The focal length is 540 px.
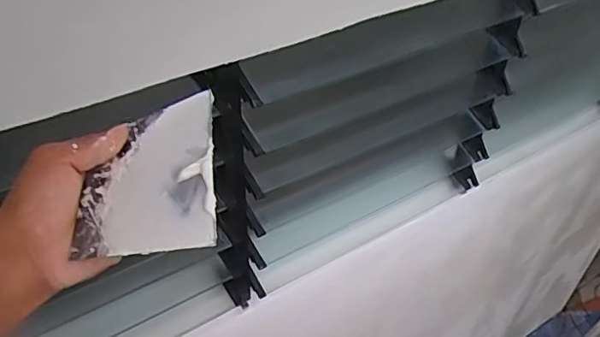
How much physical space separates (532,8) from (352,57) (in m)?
0.488

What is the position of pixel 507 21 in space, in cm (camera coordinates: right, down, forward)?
(42.2, -29.8, 109.3)

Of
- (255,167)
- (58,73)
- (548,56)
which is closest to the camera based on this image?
(58,73)

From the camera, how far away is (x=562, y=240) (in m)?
2.468

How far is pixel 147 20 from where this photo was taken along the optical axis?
0.475 metres

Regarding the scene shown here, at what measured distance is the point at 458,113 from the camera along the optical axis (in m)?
1.173

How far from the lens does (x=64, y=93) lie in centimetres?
66.1

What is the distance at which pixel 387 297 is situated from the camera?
4.951 feet

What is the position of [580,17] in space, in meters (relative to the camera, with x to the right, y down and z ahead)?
(0.689, -0.370, 1.318)

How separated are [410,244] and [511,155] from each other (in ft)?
1.389

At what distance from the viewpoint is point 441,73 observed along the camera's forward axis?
3.468ft

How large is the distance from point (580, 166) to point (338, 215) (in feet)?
4.238

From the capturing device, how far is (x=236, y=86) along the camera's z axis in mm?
786

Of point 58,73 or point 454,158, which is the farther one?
point 454,158

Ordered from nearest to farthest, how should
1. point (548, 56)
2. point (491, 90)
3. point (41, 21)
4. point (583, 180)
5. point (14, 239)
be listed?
point (14, 239)
point (41, 21)
point (491, 90)
point (548, 56)
point (583, 180)

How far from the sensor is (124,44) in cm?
52.1

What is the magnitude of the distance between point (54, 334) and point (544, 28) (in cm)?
117.8

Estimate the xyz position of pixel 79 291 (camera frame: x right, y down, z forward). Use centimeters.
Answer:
(-38.5, 21.4, 93.8)

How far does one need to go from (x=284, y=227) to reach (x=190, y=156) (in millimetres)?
714

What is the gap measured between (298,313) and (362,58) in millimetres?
642

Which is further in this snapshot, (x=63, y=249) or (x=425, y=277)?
(x=425, y=277)

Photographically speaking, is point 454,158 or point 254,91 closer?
point 254,91

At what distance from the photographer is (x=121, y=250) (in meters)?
0.341
